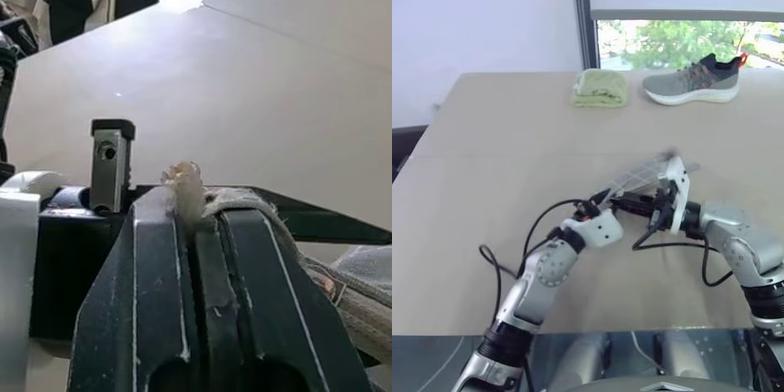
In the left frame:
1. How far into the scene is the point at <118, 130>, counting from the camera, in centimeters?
About 13 centimeters.
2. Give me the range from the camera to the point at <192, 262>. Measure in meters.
About 0.07 meters.
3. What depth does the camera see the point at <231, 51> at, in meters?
About 0.44 meters.
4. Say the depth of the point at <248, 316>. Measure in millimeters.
About 63 millimeters.
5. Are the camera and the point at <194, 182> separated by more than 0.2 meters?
No.
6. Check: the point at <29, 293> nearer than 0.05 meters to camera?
No.
